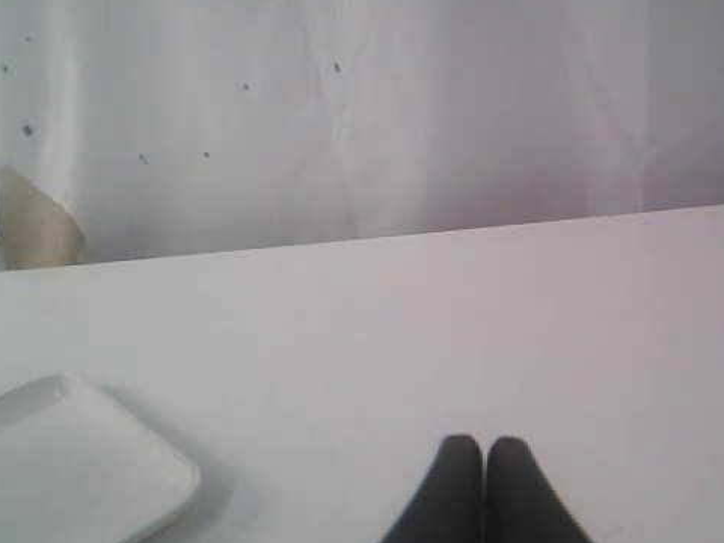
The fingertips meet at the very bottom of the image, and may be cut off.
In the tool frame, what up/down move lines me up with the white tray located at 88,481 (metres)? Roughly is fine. 0.18 down
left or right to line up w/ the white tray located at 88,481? left
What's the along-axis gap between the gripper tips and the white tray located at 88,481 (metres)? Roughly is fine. 0.29
